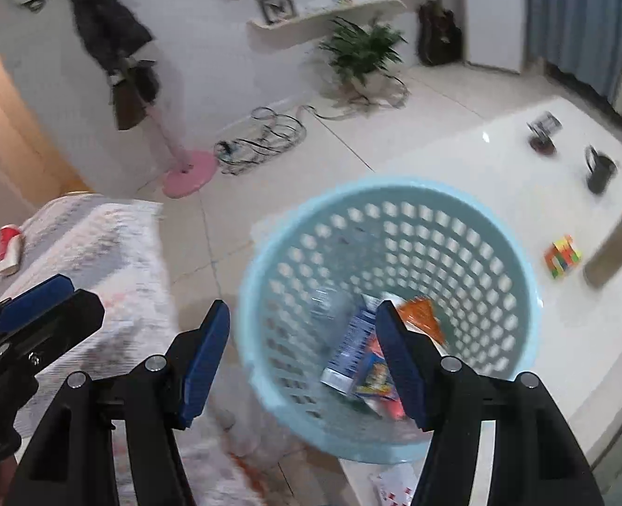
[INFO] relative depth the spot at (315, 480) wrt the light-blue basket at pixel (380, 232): 30.3 cm
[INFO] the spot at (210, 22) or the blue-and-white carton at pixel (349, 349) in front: the blue-and-white carton at pixel (349, 349)
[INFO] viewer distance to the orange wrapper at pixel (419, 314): 38.8 cm
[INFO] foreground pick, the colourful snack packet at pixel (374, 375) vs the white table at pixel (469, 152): the colourful snack packet
